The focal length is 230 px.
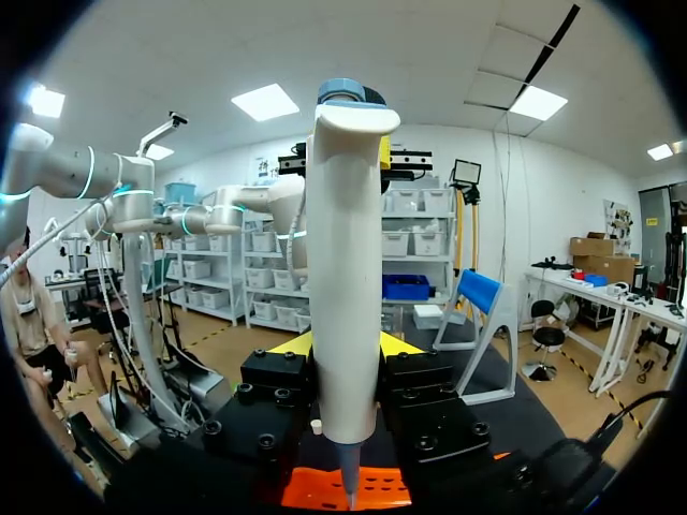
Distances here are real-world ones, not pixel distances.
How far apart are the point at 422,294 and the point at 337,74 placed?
2.24 metres

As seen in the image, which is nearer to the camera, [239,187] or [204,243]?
[239,187]

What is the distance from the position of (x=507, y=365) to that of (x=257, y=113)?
2989 millimetres

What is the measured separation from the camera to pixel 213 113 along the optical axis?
202.4cm

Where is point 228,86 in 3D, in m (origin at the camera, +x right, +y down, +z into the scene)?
(-1.212, -1.658, 1.597)

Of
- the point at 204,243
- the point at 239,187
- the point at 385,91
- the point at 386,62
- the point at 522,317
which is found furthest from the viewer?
the point at 204,243

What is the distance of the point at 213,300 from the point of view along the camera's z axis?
2757mm

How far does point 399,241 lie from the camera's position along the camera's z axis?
205.7 cm

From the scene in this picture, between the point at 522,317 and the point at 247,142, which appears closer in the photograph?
the point at 522,317

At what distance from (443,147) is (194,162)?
4.24 meters

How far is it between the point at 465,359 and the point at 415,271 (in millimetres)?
2147

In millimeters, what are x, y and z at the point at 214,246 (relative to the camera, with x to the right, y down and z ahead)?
(-1757, -57, 2607)

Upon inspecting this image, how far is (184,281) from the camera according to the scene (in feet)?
10.00

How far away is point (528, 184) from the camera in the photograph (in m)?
2.26

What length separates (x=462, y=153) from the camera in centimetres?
244.4

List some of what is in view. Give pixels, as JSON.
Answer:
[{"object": "orange bin", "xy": [311, 489]}, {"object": "white pipette", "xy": [344, 269]}]

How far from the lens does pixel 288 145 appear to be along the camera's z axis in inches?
114.84

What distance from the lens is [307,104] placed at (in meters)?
2.18
